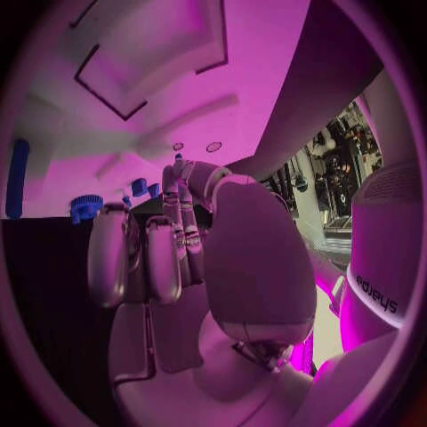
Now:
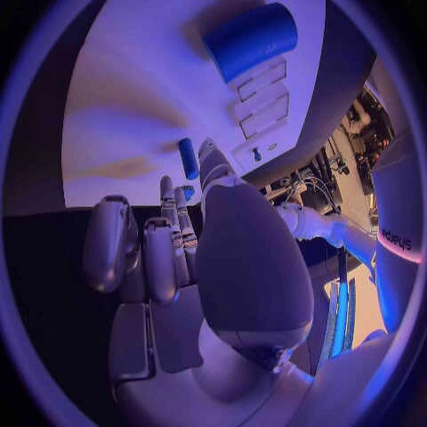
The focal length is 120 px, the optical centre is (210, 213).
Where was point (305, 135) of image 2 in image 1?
[269, 141]
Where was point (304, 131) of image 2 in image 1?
[269, 133]
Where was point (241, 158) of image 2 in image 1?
[158, 161]
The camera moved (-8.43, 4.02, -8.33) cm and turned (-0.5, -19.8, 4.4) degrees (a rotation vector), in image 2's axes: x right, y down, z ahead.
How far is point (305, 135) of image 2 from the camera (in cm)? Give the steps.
Match in image 1: (269, 141)
Lens distortion: too large to triangulate
Depth ≈ 23.9 cm
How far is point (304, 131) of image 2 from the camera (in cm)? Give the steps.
Match in image 1: (269, 133)
Lens distortion: too large to triangulate
Depth ≈ 21.6 cm
